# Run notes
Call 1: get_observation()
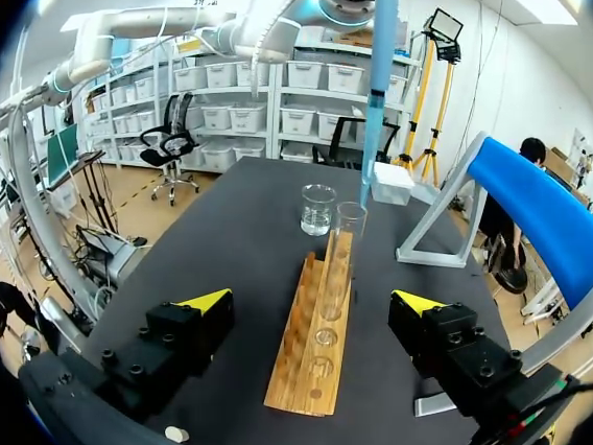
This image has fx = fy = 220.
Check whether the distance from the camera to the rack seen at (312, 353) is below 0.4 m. Yes
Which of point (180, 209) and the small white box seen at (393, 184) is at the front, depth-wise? The small white box seen at (393, 184)
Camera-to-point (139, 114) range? 1.92 m
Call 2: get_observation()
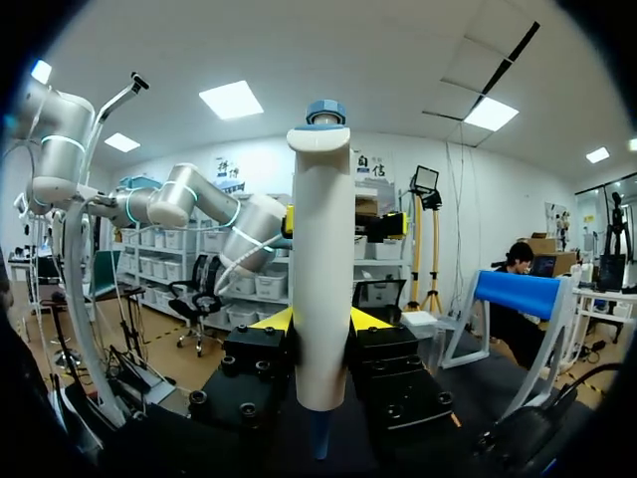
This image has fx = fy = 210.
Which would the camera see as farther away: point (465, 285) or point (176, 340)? Point (465, 285)
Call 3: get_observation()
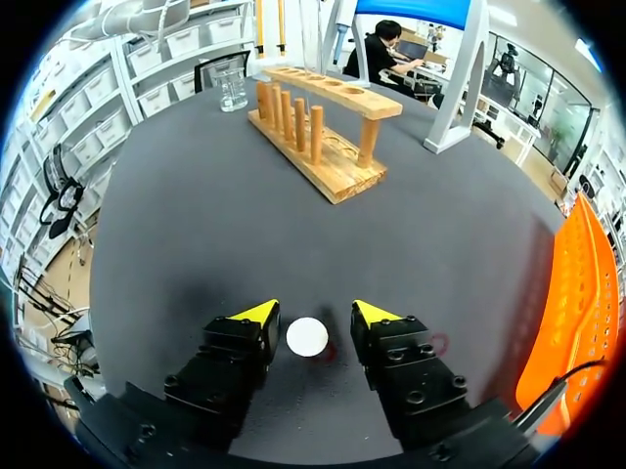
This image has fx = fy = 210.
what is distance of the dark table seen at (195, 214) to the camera 0.18 m
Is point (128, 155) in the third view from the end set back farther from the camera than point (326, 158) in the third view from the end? Yes
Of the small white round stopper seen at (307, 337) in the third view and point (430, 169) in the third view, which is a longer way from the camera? Point (430, 169) in the third view
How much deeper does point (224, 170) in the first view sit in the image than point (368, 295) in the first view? 1.82 m
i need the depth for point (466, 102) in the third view 0.24 m
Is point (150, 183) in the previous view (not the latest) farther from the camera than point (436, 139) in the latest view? Yes
